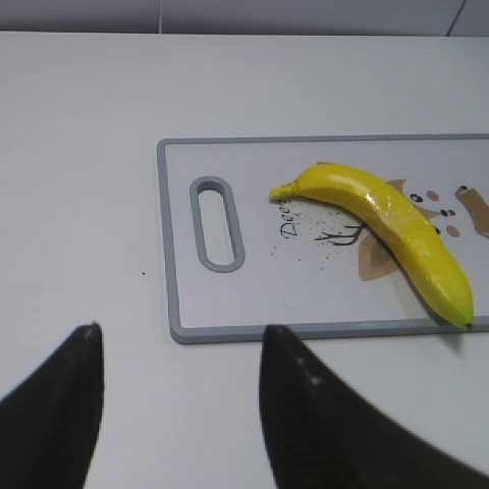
If the gripper sweeps from the far right of the camera view to the far left, does it pass the banana after or before passing its current position?
1. before
2. after
1. before
Which direction of camera yaw, right or left, would bring the banana closer to the middle of the image?
1. right
2. left
1. right
